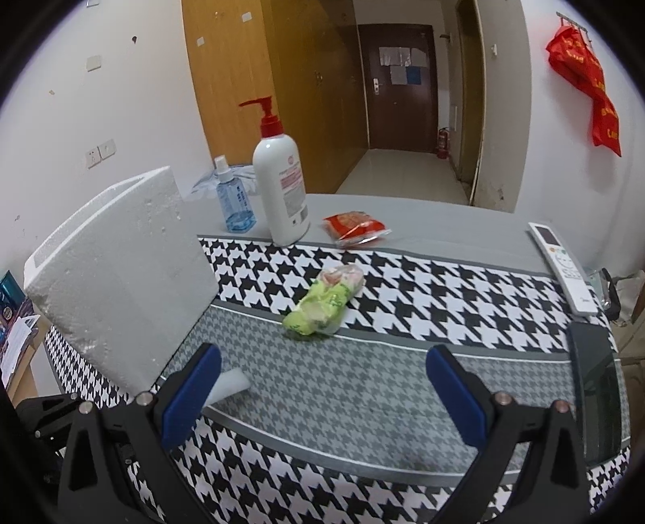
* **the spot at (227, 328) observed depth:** 24 centimetres
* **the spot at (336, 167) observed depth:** 214 centimetres
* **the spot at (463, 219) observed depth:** 34 centimetres
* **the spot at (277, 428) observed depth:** 16 centimetres
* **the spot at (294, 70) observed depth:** 115 centimetres
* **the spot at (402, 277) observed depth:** 26 centimetres
